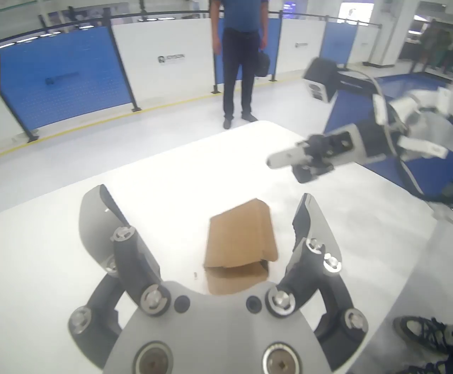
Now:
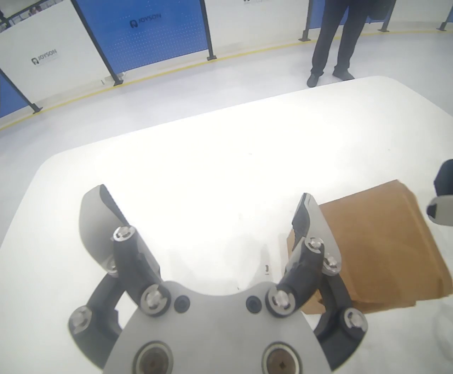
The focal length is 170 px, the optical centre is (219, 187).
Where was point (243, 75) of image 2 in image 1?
[169, 123]
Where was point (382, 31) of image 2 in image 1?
[272, 81]
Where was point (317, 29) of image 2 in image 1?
[222, 84]
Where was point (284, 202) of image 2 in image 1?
[202, 222]
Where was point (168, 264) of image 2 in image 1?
hidden
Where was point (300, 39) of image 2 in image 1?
[212, 92]
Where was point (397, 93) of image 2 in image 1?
[272, 130]
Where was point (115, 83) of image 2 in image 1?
[29, 140]
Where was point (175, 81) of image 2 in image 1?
[101, 133]
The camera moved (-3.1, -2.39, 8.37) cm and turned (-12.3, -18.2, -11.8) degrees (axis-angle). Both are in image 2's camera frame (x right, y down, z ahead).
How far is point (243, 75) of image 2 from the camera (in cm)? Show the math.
In image 1: (169, 123)
Lens distortion: small
Corrected for the turn = (169, 123) rotated by (12.3, 18.2, 11.8) degrees = (241, 75)
Shift in x = 241 - 243 = -2 px, too small to triangulate
Depth ≈ 213.8 cm
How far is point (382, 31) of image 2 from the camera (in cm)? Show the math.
In image 1: (272, 81)
Lens distortion: too large to triangulate
Depth ≈ 232.6 cm
